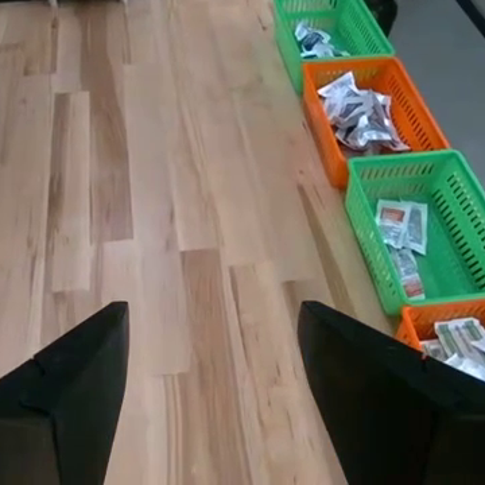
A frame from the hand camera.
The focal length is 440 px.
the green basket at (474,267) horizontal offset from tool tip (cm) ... right by 25.8
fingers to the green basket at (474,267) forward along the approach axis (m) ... 0.267
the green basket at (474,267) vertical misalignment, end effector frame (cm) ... down by 10.5
